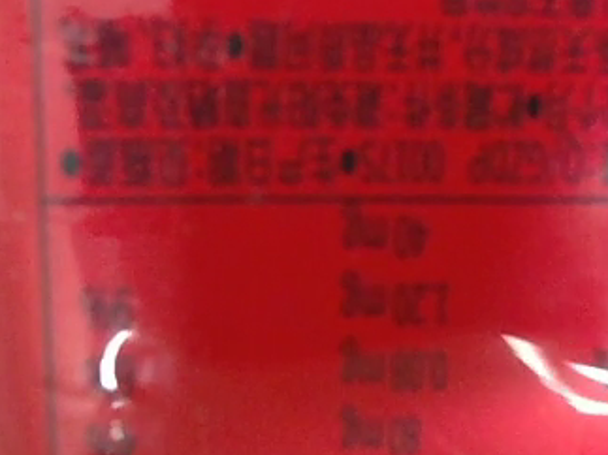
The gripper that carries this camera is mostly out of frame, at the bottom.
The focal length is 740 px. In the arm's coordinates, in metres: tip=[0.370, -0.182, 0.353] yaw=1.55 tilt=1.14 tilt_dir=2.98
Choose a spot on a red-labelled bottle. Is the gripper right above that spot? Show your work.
Red-labelled bottle: pixel (377, 294)
Going straight down, the gripper lands at: (368, 448)
Gap right in the picture ≈ -0.014 m
Gap up in the picture ≈ -0.005 m (as if seen from straight overhead; perspective puts the point's pixel above the landing spot)
Picture right, in the arm's axes = (cos(yaw), sin(yaw)) = (cos(1.55), sin(1.55)) = (0.021, 1.000)
Picture up, in the arm's axes = (-sin(yaw), cos(yaw)) = (-1.000, 0.021)
Move = gap right × picture right + gap up × picture up = -0.014 × (0.021, 1.000) + (-0.005) × (-1.000, 0.021) = (0.005, -0.014) m
Goal = tip + move = (0.370, -0.182) + (0.005, -0.014) = (0.375, -0.196) m
Length of the move = √(0.005² + (-0.014)²) = 0.015 m
Lined up (within 0.02 m)? 0.015 < 0.02, so yes
